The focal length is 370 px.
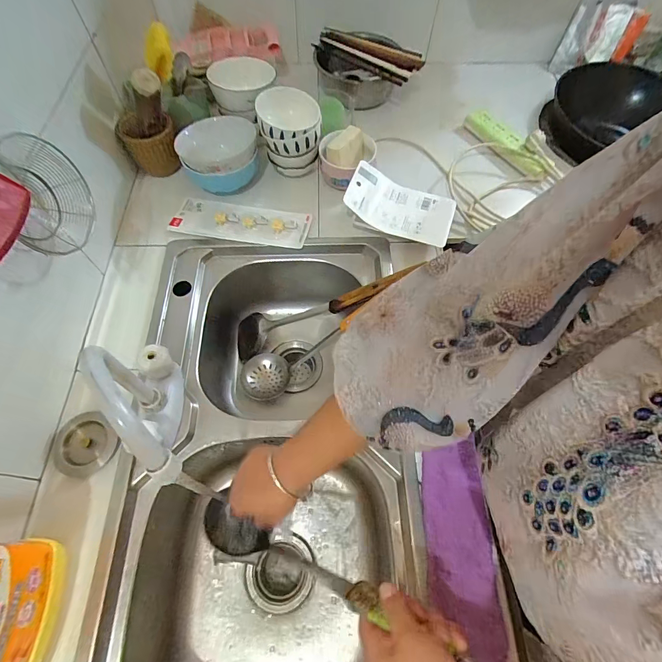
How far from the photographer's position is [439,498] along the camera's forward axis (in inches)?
18.97

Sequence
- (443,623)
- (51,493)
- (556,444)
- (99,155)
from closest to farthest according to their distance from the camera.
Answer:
(556,444) < (443,623) < (51,493) < (99,155)

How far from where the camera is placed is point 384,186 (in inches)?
26.21

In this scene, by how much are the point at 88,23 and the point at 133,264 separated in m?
0.389

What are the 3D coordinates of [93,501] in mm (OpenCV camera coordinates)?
(-312, 223, 487)

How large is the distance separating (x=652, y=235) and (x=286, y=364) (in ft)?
1.996

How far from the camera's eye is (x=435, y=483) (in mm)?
490

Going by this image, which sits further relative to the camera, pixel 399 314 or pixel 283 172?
pixel 283 172

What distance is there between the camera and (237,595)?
58.2 cm

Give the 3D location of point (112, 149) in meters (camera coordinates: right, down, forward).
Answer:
(-0.398, -0.330, 0.674)

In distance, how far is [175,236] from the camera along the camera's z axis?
2.215 feet

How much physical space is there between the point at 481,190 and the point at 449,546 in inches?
24.59

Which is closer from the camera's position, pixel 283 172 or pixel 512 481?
pixel 512 481

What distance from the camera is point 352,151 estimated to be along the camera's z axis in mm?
676

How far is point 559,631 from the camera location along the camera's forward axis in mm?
267

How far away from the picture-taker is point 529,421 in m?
0.274

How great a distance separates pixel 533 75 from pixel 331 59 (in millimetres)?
553

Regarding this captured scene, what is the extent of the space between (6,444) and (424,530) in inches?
23.53

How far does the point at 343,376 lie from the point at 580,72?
2.975 feet

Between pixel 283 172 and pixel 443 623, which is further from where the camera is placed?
pixel 283 172

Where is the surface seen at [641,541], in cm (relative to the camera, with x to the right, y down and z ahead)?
(16.1, 10.9, 19.2)

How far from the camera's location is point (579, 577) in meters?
0.217

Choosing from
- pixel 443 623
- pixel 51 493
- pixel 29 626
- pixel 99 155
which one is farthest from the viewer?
pixel 99 155
